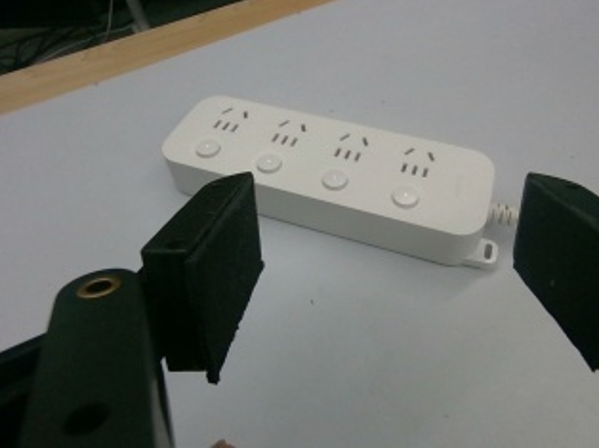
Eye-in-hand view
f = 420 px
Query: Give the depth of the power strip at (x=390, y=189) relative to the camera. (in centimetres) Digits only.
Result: 23.8
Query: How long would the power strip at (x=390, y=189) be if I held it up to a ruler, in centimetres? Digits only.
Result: 20.3
